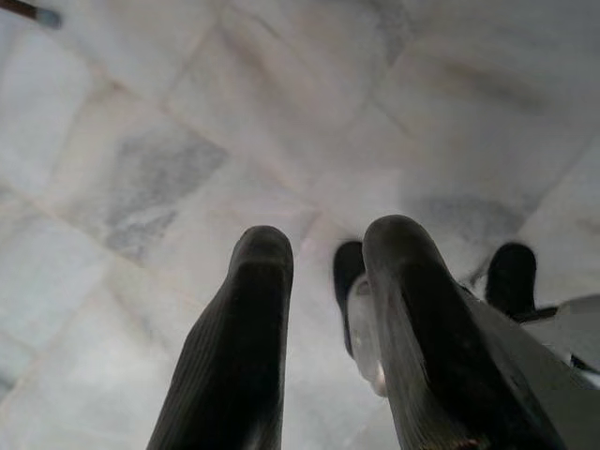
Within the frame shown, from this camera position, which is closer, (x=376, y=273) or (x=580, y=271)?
(x=376, y=273)

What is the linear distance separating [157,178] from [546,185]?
2.106 feet

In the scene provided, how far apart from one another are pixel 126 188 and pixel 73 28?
0.29 meters

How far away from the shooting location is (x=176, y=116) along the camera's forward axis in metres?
0.65

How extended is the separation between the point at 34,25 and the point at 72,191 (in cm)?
29.6

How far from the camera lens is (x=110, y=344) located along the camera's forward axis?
2.207ft

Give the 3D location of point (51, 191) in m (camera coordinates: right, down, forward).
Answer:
(-0.443, -0.056, 0.668)

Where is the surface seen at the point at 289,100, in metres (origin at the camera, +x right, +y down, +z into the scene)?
(-0.023, -0.203, 0.631)

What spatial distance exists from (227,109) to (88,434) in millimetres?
631

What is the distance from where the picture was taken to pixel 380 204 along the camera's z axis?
0.63 m

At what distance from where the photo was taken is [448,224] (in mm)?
627

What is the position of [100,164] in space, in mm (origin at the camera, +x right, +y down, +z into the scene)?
(-350, -103, 659)

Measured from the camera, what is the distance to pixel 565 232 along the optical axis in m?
0.62

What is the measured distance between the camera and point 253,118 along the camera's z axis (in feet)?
2.08

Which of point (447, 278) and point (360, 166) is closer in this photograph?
point (447, 278)

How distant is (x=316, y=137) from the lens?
0.63 m

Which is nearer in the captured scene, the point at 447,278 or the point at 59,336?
the point at 447,278

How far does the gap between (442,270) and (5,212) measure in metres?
0.82

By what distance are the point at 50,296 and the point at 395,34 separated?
0.74 meters

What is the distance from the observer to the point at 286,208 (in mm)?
639

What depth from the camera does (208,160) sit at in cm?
64.4
